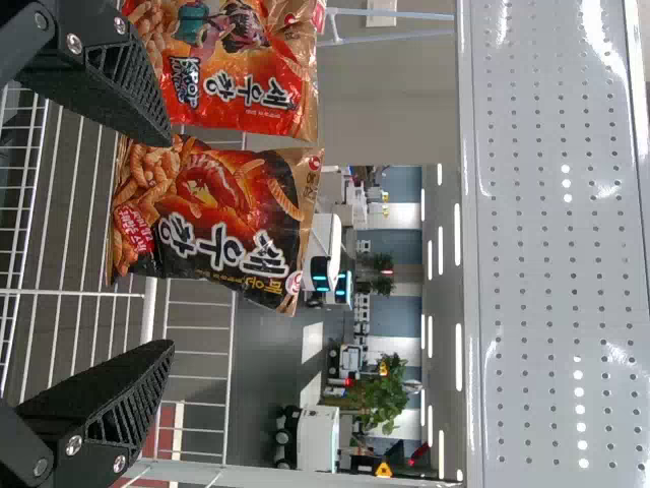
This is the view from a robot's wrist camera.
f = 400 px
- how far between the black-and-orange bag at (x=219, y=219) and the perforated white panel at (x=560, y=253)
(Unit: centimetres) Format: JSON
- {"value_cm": 33.4}
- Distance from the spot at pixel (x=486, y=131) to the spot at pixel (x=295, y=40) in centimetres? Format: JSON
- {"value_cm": 22.9}
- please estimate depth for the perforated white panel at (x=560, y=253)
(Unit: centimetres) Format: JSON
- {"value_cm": 39.8}
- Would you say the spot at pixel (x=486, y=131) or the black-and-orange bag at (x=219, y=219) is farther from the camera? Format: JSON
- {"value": "spot at pixel (x=486, y=131)"}
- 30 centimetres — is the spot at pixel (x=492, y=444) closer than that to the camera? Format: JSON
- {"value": false}
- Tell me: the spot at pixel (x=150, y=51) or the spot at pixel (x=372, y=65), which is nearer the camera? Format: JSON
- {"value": "spot at pixel (x=150, y=51)"}
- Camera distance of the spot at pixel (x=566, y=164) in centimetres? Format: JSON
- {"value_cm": 41.1}
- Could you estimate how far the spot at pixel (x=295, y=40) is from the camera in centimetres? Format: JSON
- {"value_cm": 43.1}
